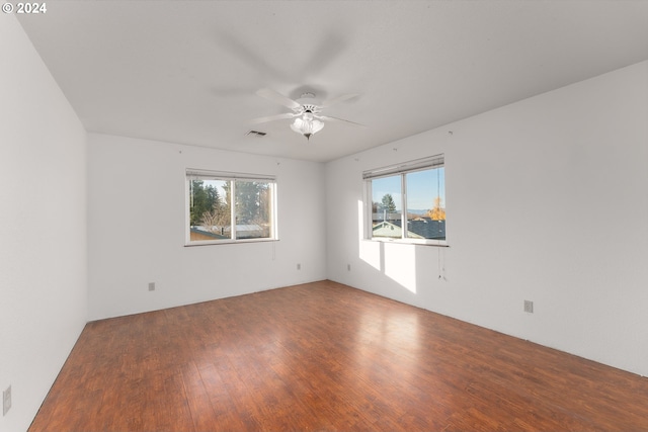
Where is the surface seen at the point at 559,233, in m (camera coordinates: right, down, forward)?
(2.27, 0.17, 2.71)

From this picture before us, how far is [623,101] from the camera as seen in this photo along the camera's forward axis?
233 cm

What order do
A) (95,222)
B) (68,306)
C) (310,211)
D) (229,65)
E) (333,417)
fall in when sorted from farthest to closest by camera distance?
(310,211) > (95,222) > (68,306) > (229,65) > (333,417)

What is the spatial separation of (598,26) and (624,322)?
7.51ft

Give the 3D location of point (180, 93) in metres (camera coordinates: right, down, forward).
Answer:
(-1.34, -1.15, 2.63)

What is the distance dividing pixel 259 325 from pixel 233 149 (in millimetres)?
2838

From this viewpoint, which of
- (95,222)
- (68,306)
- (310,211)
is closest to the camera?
(68,306)

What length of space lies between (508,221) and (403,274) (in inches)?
65.8

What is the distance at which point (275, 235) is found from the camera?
5.30m

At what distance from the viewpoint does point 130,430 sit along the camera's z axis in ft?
5.65

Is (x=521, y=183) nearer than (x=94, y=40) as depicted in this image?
No

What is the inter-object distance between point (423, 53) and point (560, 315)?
270cm

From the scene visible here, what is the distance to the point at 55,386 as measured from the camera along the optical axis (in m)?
2.19

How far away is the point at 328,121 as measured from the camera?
3406mm

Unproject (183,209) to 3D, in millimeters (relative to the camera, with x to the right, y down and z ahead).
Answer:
(-2172, -94, 4344)

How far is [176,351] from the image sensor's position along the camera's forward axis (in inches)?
109

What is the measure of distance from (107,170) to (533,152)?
5.17 m

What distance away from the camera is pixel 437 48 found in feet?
6.58

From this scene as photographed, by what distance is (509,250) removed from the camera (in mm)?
3070

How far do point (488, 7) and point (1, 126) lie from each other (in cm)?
276

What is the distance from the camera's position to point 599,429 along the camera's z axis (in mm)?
1693

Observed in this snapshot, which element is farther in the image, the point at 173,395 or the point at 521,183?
the point at 521,183

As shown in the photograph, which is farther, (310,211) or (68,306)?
(310,211)
